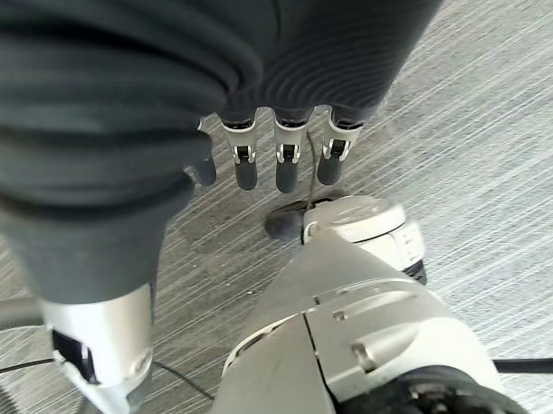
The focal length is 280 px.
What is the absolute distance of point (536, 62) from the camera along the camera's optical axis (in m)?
0.548

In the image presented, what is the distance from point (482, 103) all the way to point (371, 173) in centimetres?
22.8

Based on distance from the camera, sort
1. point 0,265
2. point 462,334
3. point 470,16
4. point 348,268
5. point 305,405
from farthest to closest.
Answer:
point 0,265 > point 470,16 > point 348,268 > point 462,334 > point 305,405

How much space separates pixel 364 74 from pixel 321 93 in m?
0.013

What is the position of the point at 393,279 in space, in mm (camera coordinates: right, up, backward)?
(68, -43, -171)

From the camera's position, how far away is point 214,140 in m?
0.614

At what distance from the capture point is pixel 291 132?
0.607 feet

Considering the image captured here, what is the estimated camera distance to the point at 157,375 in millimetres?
712

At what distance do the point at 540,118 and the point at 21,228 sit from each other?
0.752 m

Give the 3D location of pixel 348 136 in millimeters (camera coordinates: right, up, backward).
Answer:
(42, 41, -175)

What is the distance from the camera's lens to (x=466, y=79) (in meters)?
0.564

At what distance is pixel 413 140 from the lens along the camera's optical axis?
23.07 inches

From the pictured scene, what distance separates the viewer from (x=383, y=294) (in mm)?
155

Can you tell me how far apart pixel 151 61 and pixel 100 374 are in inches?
2.75

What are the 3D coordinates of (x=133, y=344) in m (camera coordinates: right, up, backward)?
(-0.035, -0.034, -0.067)

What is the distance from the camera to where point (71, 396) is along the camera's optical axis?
0.732m

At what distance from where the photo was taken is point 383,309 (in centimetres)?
14.3

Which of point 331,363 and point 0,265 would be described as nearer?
point 331,363

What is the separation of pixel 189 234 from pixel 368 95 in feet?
1.985

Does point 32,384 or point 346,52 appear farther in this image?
point 32,384

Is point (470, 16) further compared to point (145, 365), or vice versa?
point (470, 16)

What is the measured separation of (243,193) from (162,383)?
549 mm

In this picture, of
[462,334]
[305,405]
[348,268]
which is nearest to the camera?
[305,405]
